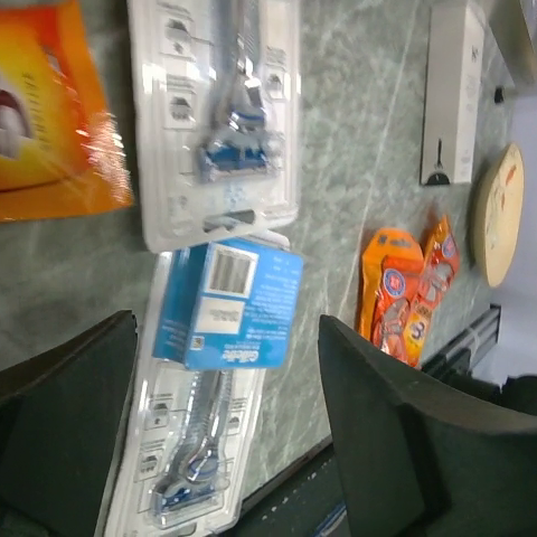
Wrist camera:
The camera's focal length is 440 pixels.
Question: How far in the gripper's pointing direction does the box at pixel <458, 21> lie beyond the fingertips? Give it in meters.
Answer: 0.34 m

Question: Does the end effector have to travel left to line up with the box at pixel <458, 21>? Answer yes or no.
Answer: No

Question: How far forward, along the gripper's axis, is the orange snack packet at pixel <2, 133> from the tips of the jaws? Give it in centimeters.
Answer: 3 cm

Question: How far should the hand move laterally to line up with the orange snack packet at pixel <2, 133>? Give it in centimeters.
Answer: 7 cm left

